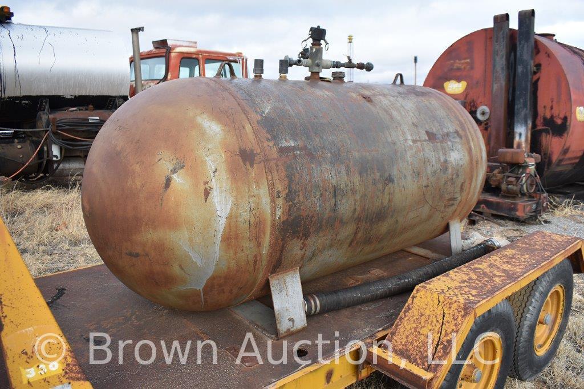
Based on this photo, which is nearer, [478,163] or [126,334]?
[126,334]

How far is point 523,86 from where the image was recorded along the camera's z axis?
5.22 meters

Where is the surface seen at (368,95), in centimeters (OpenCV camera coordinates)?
(46, -60, 262)

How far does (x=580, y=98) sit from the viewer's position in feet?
17.3

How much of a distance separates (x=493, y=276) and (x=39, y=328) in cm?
211

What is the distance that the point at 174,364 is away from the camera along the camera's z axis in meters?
1.86

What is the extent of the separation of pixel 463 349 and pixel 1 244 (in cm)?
201

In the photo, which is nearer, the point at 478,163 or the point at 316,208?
the point at 316,208

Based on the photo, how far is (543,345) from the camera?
2.86m

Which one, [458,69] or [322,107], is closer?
[322,107]

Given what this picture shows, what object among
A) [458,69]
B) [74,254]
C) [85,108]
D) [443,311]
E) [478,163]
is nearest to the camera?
[443,311]

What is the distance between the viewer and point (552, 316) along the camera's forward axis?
2.99 m

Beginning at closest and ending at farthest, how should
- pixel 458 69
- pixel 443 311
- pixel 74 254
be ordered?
1. pixel 443 311
2. pixel 74 254
3. pixel 458 69

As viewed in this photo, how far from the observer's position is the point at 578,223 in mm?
5750

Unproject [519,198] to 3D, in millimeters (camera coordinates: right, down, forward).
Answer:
(2836, 53, 5402)

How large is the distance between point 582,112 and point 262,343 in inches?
205

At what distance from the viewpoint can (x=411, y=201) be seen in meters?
2.55

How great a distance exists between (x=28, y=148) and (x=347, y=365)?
632 cm

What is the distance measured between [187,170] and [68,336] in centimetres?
106

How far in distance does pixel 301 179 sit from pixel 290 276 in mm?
497

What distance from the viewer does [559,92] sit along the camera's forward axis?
17.0 ft

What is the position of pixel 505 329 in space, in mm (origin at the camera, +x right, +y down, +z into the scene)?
(1163, 735, 2357)

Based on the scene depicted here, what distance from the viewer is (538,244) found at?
2.80 m
